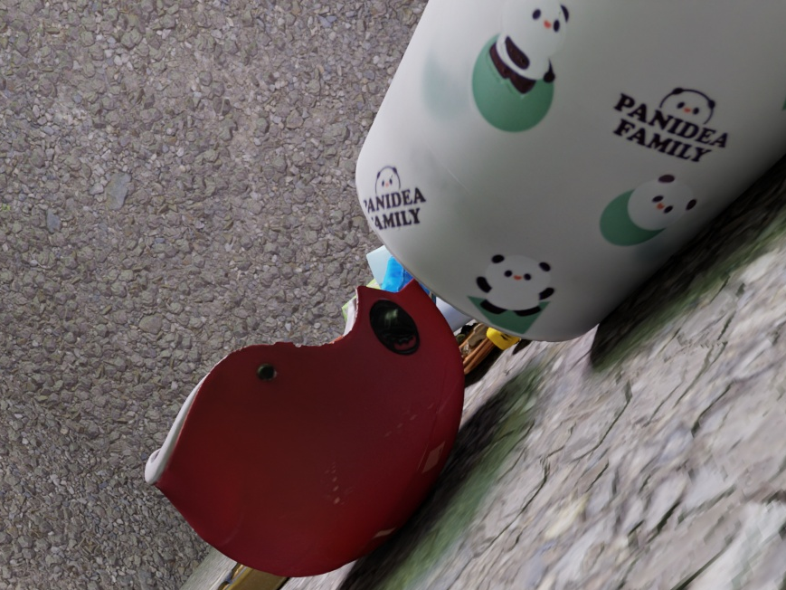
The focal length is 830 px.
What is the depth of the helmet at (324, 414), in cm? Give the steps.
Edge pixels: (206, 542), (439, 309)
Actual size ≈ 22.5 cm
Size in pixels = √((439 − 206)² + (542 − 309)²) = 330 px
Depth = focal length × actual size / size in pixels = 830 × 22.5 / 330 = 56.6 cm
